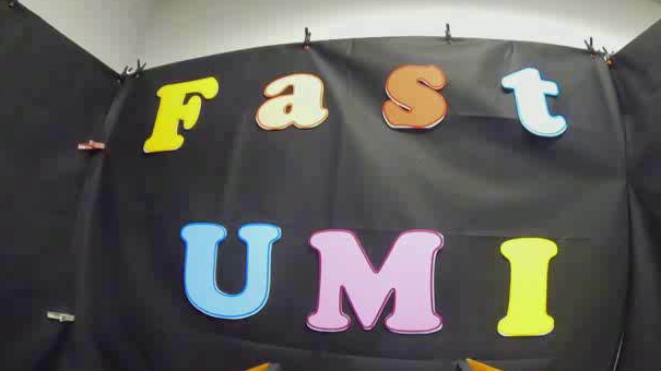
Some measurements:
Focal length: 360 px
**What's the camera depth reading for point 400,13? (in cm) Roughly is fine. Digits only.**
173

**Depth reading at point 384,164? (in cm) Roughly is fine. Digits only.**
98

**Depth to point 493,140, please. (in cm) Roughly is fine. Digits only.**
95

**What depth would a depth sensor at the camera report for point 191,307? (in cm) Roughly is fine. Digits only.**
92

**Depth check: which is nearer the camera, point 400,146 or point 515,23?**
point 400,146

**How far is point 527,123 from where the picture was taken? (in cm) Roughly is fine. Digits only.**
95

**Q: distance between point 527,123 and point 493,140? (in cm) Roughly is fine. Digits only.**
14

